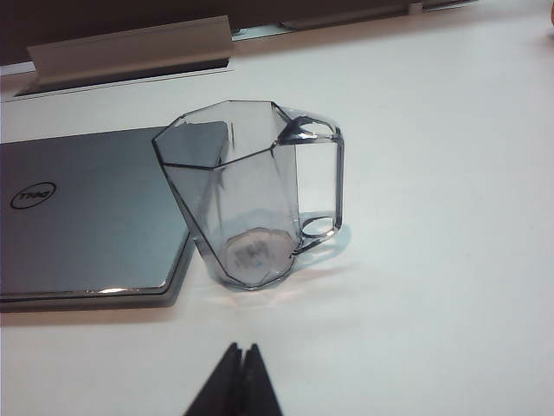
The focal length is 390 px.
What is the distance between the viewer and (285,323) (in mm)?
237

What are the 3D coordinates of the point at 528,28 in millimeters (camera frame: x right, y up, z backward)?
(352, 255, -563)

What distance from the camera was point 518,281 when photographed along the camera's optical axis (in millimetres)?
237

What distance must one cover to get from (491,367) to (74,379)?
0.23 m

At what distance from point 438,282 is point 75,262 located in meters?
0.25

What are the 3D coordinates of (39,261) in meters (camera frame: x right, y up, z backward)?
(-0.176, -0.039, -0.286)

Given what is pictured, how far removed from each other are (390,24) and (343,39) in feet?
0.30

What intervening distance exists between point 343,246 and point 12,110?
605mm

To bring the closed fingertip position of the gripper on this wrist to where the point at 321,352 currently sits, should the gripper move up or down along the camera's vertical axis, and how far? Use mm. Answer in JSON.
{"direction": "down", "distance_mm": 44}

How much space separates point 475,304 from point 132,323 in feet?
0.69

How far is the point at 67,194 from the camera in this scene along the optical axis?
35.3cm

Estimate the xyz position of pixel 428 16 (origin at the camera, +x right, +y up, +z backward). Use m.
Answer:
(0.250, 0.322, -0.672)

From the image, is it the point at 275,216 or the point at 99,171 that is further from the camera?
the point at 99,171

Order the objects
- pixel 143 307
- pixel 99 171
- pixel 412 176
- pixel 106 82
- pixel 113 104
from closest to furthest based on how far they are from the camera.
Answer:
1. pixel 143 307
2. pixel 412 176
3. pixel 99 171
4. pixel 113 104
5. pixel 106 82

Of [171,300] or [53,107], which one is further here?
[53,107]

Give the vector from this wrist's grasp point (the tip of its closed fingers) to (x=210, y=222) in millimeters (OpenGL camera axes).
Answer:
(-32, 28, -128)

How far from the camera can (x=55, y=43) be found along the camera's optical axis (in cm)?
70.5

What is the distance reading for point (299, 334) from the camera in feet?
0.76

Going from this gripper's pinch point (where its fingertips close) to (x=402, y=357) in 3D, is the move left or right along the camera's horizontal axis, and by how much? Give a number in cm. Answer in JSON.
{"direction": "right", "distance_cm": 7.3}

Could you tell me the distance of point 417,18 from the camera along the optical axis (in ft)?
2.21

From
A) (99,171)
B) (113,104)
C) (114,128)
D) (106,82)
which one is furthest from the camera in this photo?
(106,82)

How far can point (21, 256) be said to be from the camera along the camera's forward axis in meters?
0.29

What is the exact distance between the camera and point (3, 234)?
319 mm

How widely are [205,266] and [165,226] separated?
0.04 m

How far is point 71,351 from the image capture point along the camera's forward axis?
245 mm

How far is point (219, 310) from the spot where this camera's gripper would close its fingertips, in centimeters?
16.2

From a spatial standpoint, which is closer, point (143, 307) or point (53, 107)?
point (143, 307)
